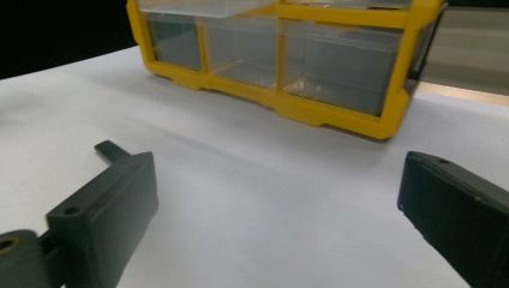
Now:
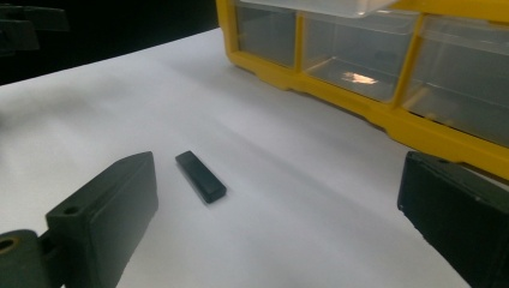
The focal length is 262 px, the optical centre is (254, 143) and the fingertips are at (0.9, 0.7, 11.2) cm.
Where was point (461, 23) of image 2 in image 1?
[304, 24]
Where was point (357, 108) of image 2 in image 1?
[252, 96]
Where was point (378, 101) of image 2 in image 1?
[266, 87]
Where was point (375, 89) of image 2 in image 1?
[267, 81]
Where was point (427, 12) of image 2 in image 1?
[281, 17]
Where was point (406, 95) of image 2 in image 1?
[285, 81]
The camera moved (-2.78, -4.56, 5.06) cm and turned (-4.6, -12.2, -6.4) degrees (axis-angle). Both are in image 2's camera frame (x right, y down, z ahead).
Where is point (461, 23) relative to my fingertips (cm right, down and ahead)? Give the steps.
Match in image 1: (304, 24)
Lens distortion: small
With the camera's turn undone = (304, 24) rotated by (4.6, 12.2, 6.4) degrees = (385, -2)
Disparity in x = 385 - 461 = -76 px
Pixels from centre = 385 - 254 = 131 px
Depth = (focal length * move right - pixels from centre * move ahead) / disparity = (262 * (-2.78) - 131 * 5.06) / (-76) = (-728.36 - 662.86) / (-76) = -1391.22 / (-76) = 18.3 cm
Right of the camera ~ 14.7 cm
Down from the camera ~ -8.5 cm
From the fingertips = (right, down, depth) - fingertips = (14.7, -8.5, 18.3) - (0.9, 0.7, 11.2) = (13.8, -9.2, 7.1) cm
Between the fingers? no
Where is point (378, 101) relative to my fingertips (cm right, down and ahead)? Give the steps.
Match in image 1: (266, 87)
Lens distortion: small
With the camera's turn undone = (266, 87) rotated by (4.6, 12.2, 6.4) degrees = (332, 67)
Disparity in x = 332 - 378 = -46 px
Pixels from centre = 332 - 254 = 78 px
Depth = (focal length * move right - pixels from centre * move ahead) / disparity = (262 * (-2.78) - 78 * 5.06) / (-46) = (-728.36 - 394.68) / (-46) = -1123.04 / (-46) = 24.4 cm
Right of the camera ~ 11.7 cm
Down from the camera ~ -4.0 cm
From the fingertips = (right, down, depth) - fingertips = (11.7, -4.0, 24.4) - (0.9, 0.7, 11.2) = (10.8, -4.7, 13.2) cm
Between the fingers? no
